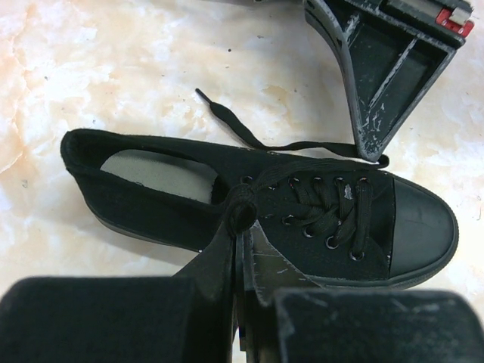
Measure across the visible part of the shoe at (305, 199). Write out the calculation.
Actual span: about 24.2 cm
Edge pixels: (64, 137), (457, 239)
Span in the image = sqrt((457 - 64)^2 + (239 - 137)^2) = 406 px
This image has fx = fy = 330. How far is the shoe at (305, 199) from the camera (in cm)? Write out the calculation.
Depth = focal length * actual span / span in the image = 330 * 24.2 / 406 = 19.7 cm
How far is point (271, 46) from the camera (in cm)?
29.0
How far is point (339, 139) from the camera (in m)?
0.271
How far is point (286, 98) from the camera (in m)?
0.277
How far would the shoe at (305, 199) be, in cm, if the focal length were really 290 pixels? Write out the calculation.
Depth = focal length * actual span / span in the image = 290 * 24.2 / 406 = 17.3 cm
